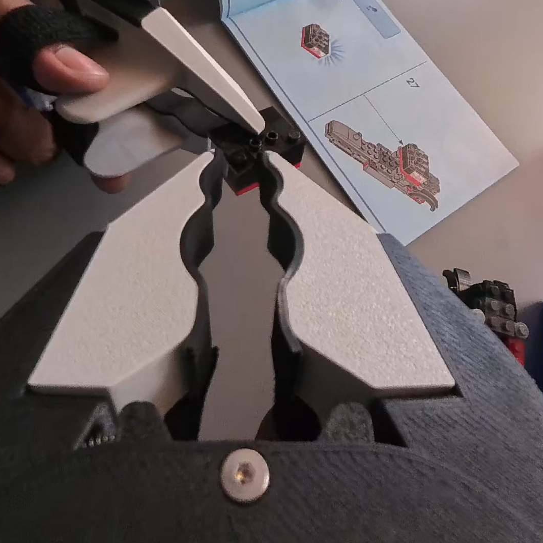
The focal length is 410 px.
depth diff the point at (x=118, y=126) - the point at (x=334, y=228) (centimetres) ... 8
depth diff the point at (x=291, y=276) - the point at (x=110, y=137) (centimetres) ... -9
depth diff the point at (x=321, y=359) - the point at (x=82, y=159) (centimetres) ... -11
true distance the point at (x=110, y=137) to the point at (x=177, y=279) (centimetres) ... 13
